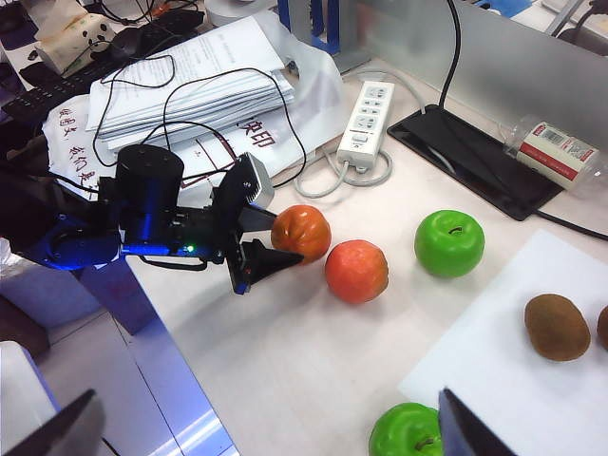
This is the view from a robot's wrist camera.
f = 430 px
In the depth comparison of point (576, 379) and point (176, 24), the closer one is point (576, 379).
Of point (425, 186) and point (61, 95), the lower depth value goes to point (425, 186).
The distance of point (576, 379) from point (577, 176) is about 26.8 centimetres.
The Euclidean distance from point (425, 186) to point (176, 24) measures 68.0 centimetres.
